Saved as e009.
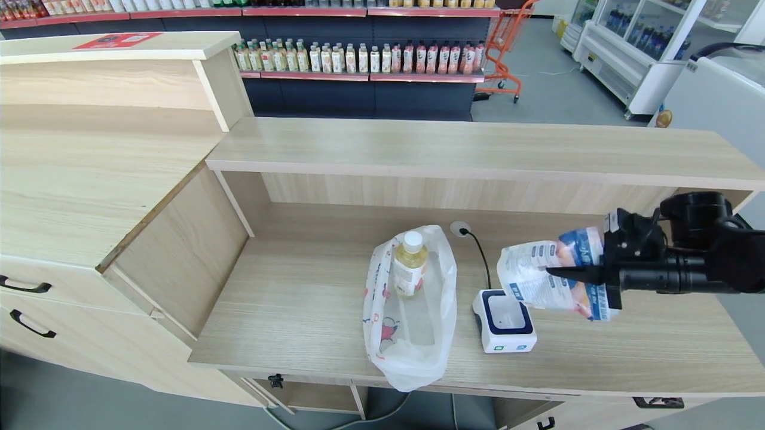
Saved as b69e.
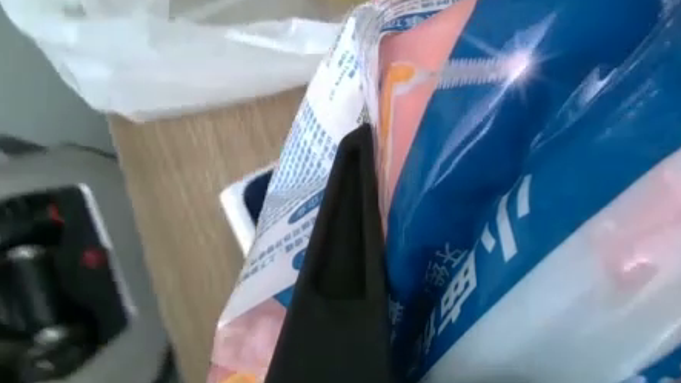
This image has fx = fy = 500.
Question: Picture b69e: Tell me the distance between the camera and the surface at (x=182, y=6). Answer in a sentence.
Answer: From where the picture was taken, the surface at (x=182, y=6) is about 37.6 cm away.

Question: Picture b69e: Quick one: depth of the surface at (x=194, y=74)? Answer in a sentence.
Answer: The surface at (x=194, y=74) lies at roughly 30.0 cm from the camera.

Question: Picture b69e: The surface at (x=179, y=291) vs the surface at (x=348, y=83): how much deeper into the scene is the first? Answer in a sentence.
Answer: With the surface at (x=348, y=83) set to zero depth, the surface at (x=179, y=291) sits at 19.9 cm.

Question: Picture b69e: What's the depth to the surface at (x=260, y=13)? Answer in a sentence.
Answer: The range from the camera to the surface at (x=260, y=13) is 37.7 cm.

